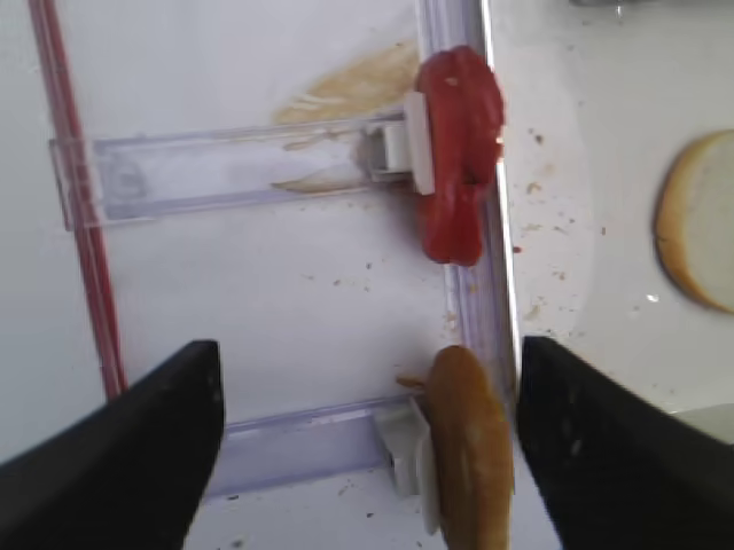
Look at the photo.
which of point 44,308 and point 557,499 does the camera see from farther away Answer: Point 44,308
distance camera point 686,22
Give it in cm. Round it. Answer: Roughly 28 cm
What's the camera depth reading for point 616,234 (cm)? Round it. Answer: Roughly 28 cm
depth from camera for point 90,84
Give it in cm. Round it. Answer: Roughly 24 cm
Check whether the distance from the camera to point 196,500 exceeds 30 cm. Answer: No
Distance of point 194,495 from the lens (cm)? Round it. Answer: Roughly 10 cm
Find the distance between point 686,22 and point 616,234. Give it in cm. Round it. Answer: Roughly 11 cm
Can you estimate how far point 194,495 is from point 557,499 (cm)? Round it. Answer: Roughly 7 cm
